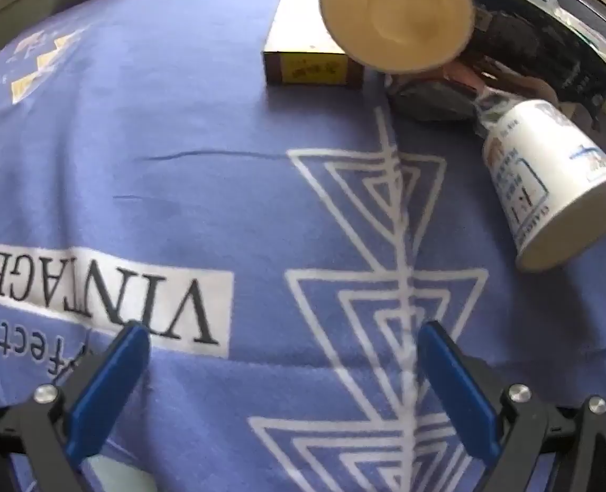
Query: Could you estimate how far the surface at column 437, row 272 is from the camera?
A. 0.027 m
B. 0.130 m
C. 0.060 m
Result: B
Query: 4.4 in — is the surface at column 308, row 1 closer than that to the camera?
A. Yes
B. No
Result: B
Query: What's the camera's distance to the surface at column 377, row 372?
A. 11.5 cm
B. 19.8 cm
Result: A
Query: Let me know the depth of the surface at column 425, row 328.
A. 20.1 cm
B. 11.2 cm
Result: B
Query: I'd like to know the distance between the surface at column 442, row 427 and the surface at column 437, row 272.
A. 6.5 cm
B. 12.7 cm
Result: A
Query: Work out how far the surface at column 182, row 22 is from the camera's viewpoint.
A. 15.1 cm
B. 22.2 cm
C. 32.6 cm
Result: B
